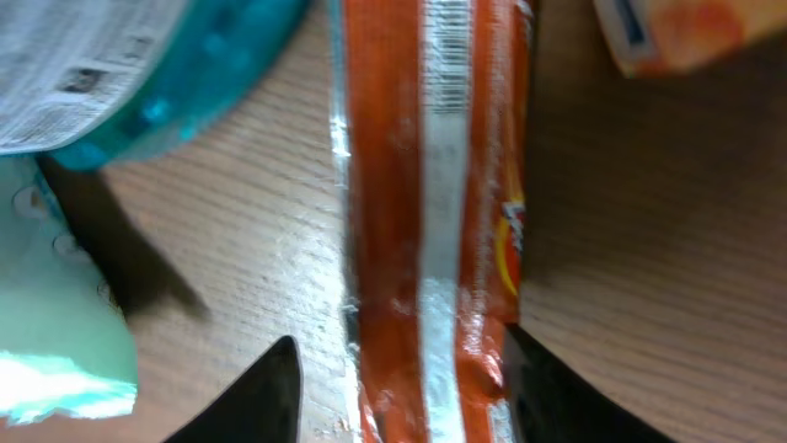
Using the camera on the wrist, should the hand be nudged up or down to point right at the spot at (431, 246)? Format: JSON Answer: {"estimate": "up"}
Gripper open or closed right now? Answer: open
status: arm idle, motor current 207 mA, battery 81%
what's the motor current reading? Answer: 207 mA
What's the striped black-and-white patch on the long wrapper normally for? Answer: scanning at checkout
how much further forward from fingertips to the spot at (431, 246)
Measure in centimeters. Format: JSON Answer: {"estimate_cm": 0.9}
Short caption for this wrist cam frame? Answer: Gripper above packaged items on a wooden surface
